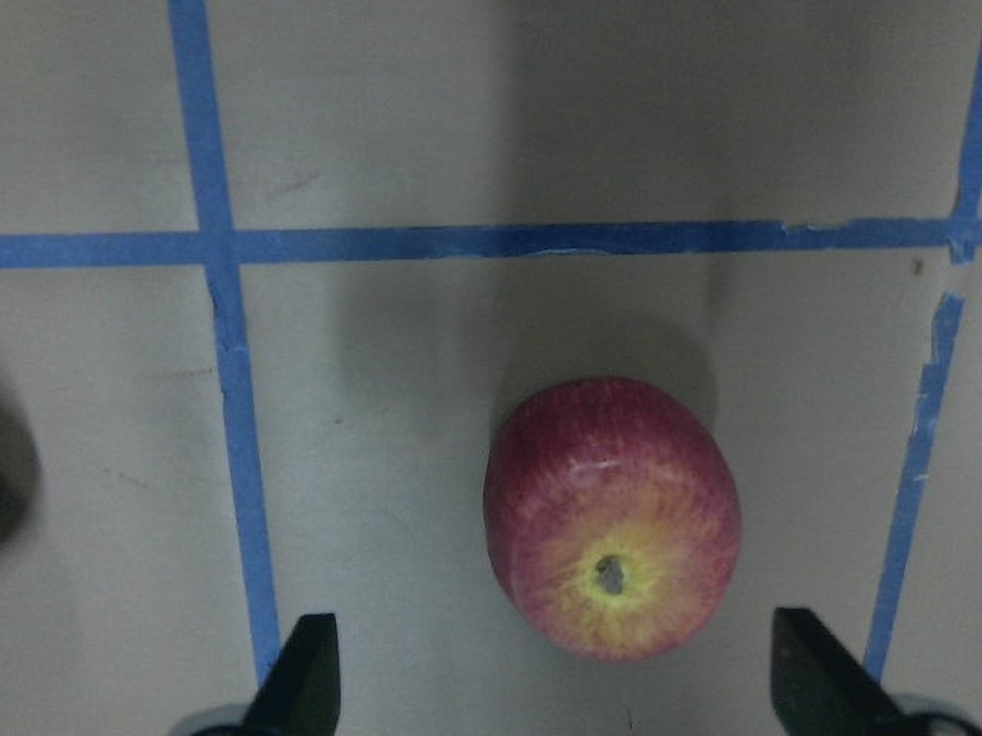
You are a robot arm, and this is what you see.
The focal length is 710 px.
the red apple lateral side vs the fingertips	right
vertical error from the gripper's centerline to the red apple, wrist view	up 1.9 cm
